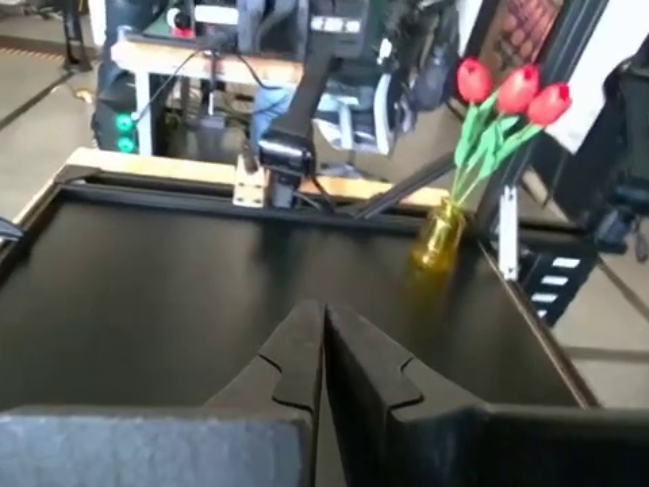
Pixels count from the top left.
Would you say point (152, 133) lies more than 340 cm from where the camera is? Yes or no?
No

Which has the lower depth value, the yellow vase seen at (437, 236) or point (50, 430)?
Point (50, 430)

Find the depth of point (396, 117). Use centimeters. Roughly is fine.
216 cm

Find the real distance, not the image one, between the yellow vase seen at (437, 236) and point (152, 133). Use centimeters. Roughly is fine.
147 cm

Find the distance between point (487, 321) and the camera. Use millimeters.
630 mm

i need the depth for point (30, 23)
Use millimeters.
4345 mm

